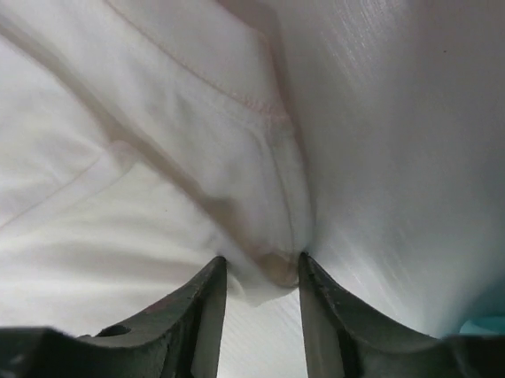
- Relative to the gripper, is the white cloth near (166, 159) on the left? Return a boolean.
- true
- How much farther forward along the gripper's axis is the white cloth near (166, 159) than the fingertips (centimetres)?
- 1.7 cm ahead.
